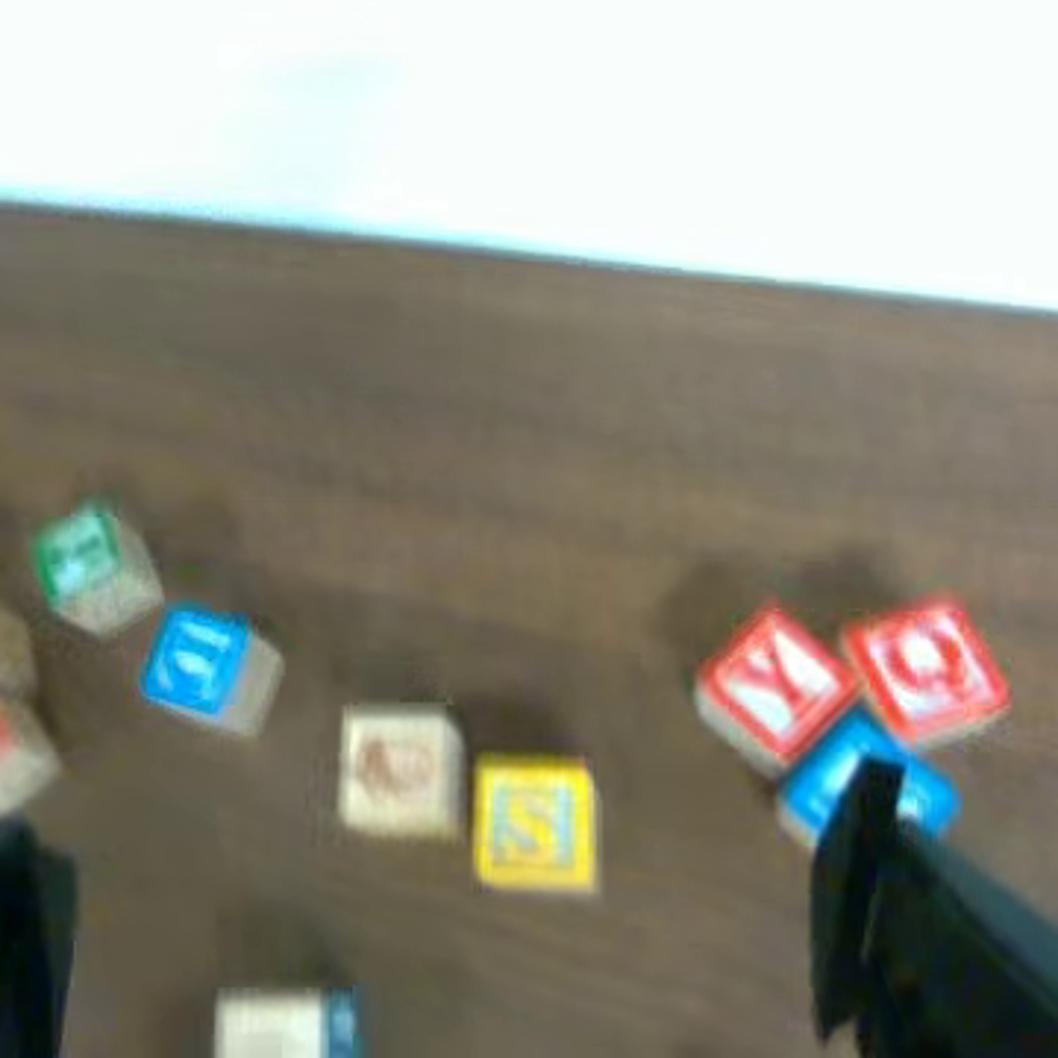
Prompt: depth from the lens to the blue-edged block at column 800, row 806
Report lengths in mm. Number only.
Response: 245

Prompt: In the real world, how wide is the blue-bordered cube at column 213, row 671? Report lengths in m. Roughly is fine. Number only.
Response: 0.04

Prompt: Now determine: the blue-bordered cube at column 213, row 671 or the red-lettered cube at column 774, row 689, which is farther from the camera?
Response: blue-bordered cube

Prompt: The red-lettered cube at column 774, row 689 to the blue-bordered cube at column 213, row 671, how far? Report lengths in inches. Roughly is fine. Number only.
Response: 7

